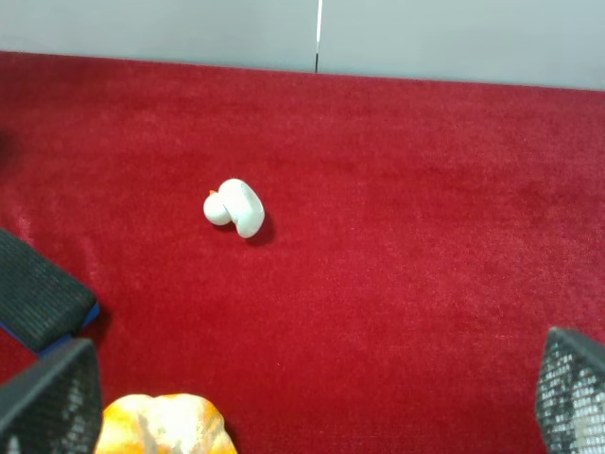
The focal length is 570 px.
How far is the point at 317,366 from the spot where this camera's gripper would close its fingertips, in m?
0.306

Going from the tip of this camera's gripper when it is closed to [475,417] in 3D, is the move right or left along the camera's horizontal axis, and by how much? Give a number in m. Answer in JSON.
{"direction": "right", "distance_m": 0.115}

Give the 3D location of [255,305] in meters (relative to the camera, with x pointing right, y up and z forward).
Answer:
(-0.038, -0.061, 0.449)

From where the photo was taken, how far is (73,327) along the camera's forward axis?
406mm

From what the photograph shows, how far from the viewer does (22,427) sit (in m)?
0.090

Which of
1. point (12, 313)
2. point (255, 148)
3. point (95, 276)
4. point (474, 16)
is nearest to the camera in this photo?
point (12, 313)

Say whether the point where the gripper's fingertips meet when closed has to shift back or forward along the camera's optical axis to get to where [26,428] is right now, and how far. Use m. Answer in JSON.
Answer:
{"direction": "back", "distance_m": 0.028}

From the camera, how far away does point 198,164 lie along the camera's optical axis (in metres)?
0.552

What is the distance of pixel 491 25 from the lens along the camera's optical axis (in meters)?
0.633

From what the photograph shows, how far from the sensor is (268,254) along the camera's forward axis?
1.586 feet

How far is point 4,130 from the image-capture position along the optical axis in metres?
0.568

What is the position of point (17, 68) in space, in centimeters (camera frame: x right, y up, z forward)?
(-31.5, 17.4, 63.8)

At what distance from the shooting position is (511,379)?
420mm

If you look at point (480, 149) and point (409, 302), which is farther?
point (480, 149)

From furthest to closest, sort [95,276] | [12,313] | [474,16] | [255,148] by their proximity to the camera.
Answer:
1. [474,16]
2. [255,148]
3. [95,276]
4. [12,313]

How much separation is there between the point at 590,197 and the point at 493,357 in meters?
0.218

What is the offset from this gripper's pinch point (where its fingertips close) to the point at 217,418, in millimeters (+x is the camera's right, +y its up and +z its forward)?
(-58, -91, 248)

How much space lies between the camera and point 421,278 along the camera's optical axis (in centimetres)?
47.6

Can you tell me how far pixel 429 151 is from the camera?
0.583 meters

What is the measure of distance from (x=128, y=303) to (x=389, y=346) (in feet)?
0.664

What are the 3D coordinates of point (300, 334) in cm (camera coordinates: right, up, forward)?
(-0.3, -8.1, 43.5)

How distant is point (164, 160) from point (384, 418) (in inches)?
12.37

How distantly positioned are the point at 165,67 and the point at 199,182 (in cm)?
19.1

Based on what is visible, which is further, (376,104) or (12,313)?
(376,104)

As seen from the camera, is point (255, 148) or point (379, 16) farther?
point (379, 16)

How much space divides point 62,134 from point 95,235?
0.140 metres

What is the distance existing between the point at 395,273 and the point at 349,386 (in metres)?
0.110
